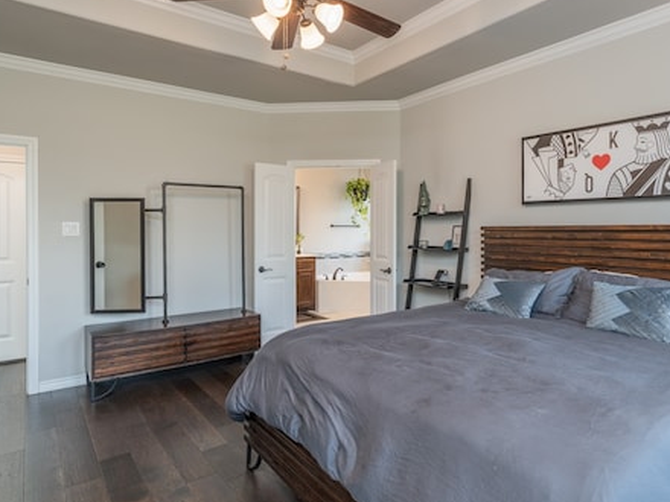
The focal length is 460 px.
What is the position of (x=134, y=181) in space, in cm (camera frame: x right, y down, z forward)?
(-185, -66, 453)

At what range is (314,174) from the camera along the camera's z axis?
25.3 feet

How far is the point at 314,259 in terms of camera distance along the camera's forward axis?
291 inches

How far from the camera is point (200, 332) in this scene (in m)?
4.31

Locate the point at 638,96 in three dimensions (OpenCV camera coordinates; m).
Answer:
(2.07, -1.05, 2.90)

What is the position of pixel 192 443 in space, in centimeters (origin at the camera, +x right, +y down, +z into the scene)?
(-88, 120, 307)

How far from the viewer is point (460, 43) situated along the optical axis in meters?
3.37

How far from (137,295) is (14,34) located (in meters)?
2.25

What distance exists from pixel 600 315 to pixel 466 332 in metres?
0.79

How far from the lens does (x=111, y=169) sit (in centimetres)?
442

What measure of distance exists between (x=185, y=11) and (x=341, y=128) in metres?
2.07

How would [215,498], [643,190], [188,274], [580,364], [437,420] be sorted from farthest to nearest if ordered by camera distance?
1. [188,274]
2. [643,190]
3. [215,498]
4. [580,364]
5. [437,420]

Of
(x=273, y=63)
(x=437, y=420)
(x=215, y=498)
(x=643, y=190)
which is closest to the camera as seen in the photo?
(x=437, y=420)

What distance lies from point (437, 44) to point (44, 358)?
415cm

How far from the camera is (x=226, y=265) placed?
506 centimetres

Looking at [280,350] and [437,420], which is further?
[280,350]

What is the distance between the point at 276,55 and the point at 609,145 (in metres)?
2.75

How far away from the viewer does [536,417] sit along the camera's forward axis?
4.59 feet

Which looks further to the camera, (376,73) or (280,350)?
(376,73)

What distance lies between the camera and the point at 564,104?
3369 millimetres

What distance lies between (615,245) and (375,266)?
250 cm

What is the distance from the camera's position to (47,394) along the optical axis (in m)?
4.13

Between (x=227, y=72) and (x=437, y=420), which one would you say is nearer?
(x=437, y=420)
